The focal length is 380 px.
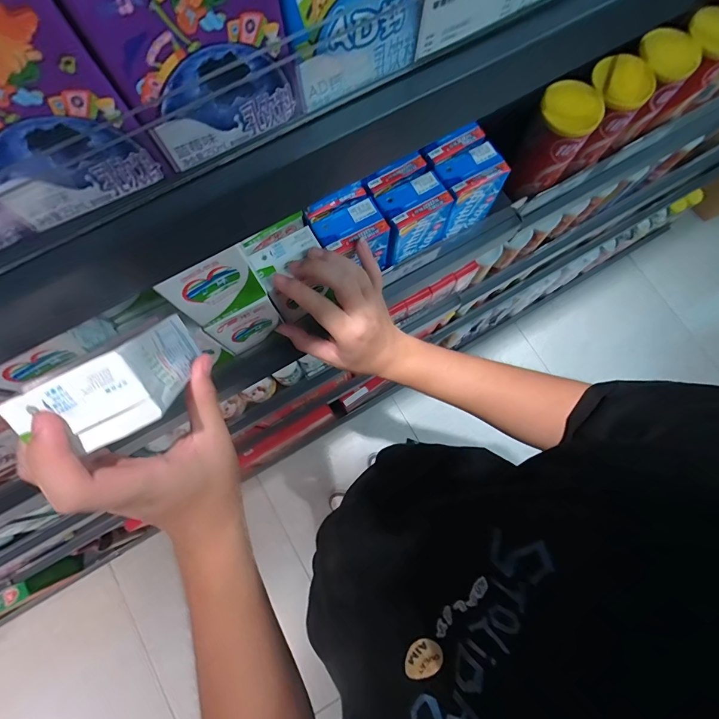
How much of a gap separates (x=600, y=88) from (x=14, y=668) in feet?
7.96

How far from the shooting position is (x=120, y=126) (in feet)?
0.46

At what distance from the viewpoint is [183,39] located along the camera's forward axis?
12.8cm

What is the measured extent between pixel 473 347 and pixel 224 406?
1300 mm

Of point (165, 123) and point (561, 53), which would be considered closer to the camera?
point (165, 123)

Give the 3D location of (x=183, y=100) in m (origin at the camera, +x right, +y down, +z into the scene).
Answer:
(-0.067, -0.099, 0.143)

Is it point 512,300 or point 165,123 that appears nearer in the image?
point 165,123

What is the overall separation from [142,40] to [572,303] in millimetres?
1767

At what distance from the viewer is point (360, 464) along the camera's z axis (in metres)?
1.48

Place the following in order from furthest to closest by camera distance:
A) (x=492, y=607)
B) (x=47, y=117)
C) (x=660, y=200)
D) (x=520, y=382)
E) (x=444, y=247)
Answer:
(x=660, y=200) → (x=444, y=247) → (x=520, y=382) → (x=492, y=607) → (x=47, y=117)

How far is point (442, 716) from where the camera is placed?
0.673ft

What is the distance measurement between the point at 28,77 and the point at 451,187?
31.5 cm

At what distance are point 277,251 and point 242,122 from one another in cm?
18.3

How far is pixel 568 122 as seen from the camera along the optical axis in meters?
0.39

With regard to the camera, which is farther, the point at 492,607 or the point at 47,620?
the point at 47,620

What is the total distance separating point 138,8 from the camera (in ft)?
0.38

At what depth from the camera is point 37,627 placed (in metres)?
1.52

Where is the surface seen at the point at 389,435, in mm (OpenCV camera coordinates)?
(116, 300, 1483)

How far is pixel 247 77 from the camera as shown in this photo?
0.15 metres

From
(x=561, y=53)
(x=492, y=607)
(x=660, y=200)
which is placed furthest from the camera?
(x=660, y=200)

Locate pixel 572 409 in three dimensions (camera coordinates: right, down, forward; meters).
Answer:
(0.216, 0.051, 0.381)

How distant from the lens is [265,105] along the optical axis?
161 millimetres

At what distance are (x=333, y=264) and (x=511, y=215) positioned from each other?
0.897 ft
